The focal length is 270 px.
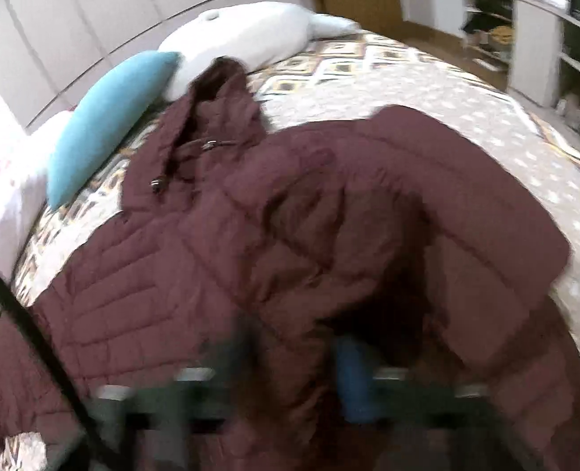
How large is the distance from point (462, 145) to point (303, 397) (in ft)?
0.571

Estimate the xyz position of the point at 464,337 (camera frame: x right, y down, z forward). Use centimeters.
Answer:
(8.2, 4.6, 10.3)

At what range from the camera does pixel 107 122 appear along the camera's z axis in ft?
1.462

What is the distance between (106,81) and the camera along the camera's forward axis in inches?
17.32

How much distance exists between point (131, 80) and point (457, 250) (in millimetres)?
621

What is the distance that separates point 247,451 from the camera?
110mm

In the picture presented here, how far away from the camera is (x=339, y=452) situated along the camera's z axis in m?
0.106

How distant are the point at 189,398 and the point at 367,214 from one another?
0.104 m

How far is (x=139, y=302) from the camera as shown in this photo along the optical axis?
0.216 m

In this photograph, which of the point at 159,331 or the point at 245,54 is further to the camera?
the point at 245,54

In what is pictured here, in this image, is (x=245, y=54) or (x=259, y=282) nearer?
(x=259, y=282)

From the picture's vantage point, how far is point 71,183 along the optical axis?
1.461ft

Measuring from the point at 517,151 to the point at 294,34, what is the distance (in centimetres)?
52.6

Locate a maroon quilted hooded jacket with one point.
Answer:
(215, 265)

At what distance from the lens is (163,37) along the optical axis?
1232 millimetres

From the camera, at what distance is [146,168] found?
29.4cm

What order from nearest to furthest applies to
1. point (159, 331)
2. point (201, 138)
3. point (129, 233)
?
point (159, 331)
point (129, 233)
point (201, 138)

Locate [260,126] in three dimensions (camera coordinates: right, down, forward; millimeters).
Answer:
(-35, -128, 302)
